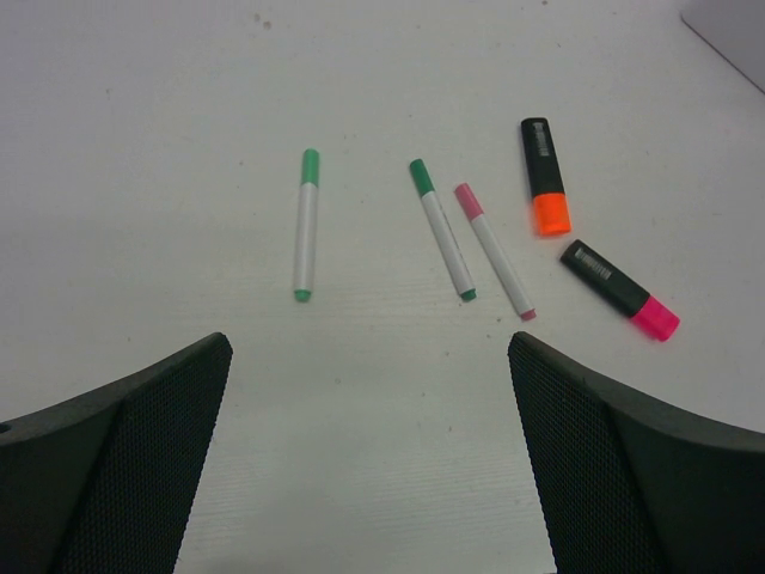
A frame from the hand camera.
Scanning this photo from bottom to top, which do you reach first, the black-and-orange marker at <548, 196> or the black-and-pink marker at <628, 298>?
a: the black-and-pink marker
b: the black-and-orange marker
a
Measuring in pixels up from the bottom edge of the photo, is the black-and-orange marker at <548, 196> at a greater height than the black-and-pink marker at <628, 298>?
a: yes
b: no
a
